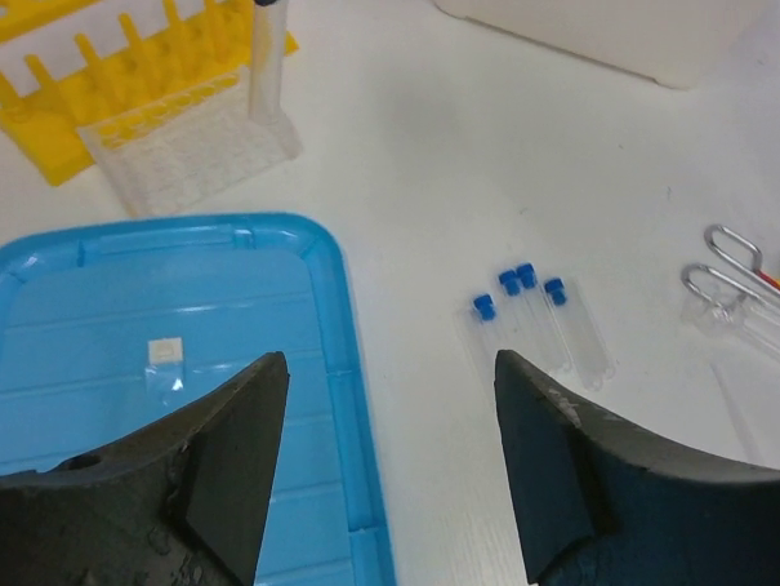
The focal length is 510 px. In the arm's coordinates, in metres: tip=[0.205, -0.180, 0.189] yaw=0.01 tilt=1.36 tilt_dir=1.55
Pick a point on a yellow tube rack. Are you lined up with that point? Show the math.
Yellow tube rack: at (204, 47)
Where the gripper would land if lowered straight down: (353, 463)
Offset right in the picture ≈ -0.139 m
Offset up in the picture ≈ 0.338 m
Picture right, in the arm's axes = (cos(yaw), sin(yaw)) = (cos(0.01), sin(0.01)) = (1.000, 0.010)
Picture up, in the arm's axes = (-sin(yaw), cos(yaw)) = (-0.010, 1.000)
Move = offset right × picture right + offset up × picture up = -0.139 × (1.000, 0.010) + 0.338 × (-0.010, 1.000) = (-0.142, 0.337) m
Goal = tip + move = (0.205, -0.180) + (-0.142, 0.337) = (0.063, 0.157) m
Distance to move = √((-0.142)² + 0.337²) = 0.366 m
Lined up (within 0.02 m)? 0.366 ≥ 0.02, so no
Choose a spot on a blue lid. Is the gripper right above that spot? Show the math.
Blue lid: at (204, 293)
Where the gripper would land if lowered straight down: (353, 463)
Offset right in the picture ≈ -0.103 m
Offset up in the picture ≈ 0.107 m
Picture right, in the arm's axes = (cos(yaw), sin(yaw)) = (cos(0.01), sin(0.01)) = (1.000, 0.010)
Picture up, in the arm's axes = (-sin(yaw), cos(yaw)) = (-0.010, 1.000)
Move = offset right × picture right + offset up × picture up = -0.103 × (1.000, 0.010) + 0.107 × (-0.010, 1.000) = (-0.104, 0.106) m
Goal = tip + move = (0.205, -0.180) + (-0.104, 0.106) = (0.101, -0.074) m
Distance to move = √((-0.104)² + 0.106²) = 0.148 m
Lined up (within 0.02 m)? 0.148 ≥ 0.02, so no
